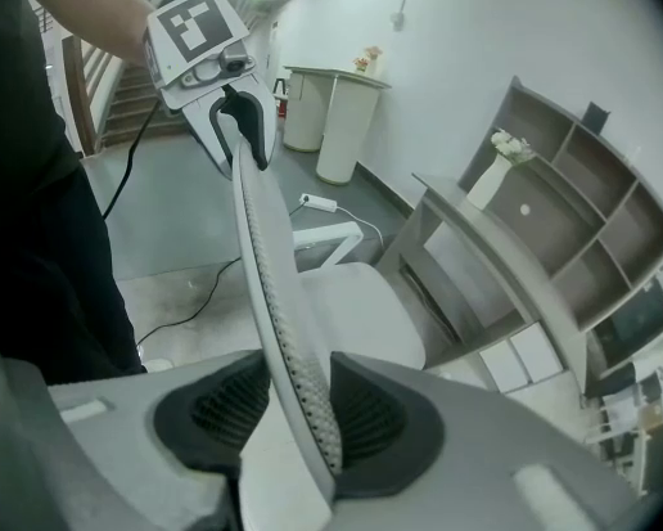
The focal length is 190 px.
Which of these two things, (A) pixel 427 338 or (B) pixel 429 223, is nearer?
(B) pixel 429 223

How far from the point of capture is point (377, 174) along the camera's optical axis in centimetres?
152.8

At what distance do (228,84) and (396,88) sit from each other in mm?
1578

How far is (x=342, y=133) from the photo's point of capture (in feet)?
3.810

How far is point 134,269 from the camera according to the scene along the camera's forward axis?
57.5 centimetres

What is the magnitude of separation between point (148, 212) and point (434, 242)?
1.708 meters

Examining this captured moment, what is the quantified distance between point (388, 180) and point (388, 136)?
1.123ft

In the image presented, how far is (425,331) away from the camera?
1.180m

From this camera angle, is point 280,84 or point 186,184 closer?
point 186,184

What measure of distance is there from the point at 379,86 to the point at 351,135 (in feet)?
1.204

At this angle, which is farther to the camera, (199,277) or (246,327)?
(246,327)

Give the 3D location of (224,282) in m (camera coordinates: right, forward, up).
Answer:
(-0.504, 0.827, -0.084)

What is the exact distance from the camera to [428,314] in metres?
1.268

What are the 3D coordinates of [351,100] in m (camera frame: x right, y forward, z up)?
(0.160, 0.998, 1.026)

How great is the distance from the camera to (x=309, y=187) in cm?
128.8

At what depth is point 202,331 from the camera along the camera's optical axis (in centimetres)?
79.9

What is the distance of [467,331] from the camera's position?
2.947 feet

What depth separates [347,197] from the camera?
52.29 inches

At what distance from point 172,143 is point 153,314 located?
5.477 ft

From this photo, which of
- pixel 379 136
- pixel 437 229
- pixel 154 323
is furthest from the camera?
pixel 379 136

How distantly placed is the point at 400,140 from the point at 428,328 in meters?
1.307

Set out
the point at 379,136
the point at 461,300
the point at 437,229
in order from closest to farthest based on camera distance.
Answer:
the point at 461,300 < the point at 437,229 < the point at 379,136

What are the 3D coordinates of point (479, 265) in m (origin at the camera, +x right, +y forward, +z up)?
(0.812, 0.953, -0.006)
